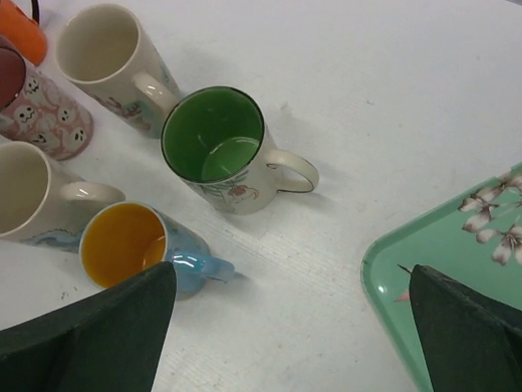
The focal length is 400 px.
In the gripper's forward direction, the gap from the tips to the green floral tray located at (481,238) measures 7.0 inches.
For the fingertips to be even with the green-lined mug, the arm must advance 11.8 inches.
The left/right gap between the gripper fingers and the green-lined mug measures 3.8 inches to the left.
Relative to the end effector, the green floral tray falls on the right.
